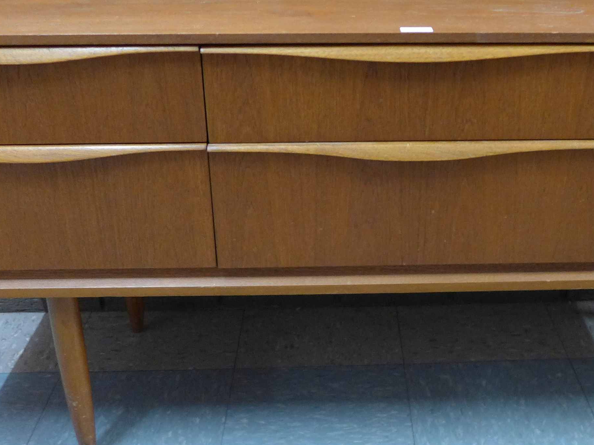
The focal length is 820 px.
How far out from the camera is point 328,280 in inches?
55.3

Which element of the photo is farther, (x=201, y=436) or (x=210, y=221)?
(x=201, y=436)

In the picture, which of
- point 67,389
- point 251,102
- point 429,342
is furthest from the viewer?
point 429,342

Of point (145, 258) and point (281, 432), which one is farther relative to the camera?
point (281, 432)

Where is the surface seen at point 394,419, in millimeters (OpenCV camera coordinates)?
(203, 406, 1696)

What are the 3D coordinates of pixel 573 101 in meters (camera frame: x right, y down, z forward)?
(0.43, -0.19, 1.24)

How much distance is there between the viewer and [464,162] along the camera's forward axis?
129 cm

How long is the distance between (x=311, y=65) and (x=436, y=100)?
0.66ft

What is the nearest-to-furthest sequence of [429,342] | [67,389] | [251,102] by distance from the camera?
[251,102]
[67,389]
[429,342]

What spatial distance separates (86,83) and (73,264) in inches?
12.3

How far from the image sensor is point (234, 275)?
1425mm

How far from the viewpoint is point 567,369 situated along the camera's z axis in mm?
1816

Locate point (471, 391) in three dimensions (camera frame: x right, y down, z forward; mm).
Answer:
(379, 368, 1765)

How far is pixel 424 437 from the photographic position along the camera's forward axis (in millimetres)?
1638

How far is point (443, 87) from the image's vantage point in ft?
4.09

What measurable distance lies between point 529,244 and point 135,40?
0.71 m

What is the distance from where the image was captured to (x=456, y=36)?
1.21 m

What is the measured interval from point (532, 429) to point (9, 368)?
1.15 metres

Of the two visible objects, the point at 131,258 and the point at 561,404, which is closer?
the point at 131,258

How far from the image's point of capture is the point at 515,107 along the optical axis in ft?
4.11

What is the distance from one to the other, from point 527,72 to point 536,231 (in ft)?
0.90

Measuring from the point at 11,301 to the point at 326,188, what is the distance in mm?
1134

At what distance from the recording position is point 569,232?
1334 millimetres
